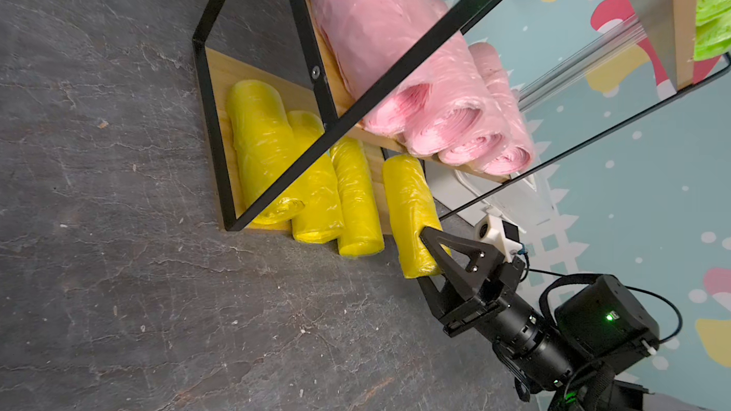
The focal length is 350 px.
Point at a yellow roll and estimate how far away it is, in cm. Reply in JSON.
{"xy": [410, 204], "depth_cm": 37.6}
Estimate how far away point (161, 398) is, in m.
0.246
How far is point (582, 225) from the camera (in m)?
0.707
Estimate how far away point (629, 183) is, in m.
0.661
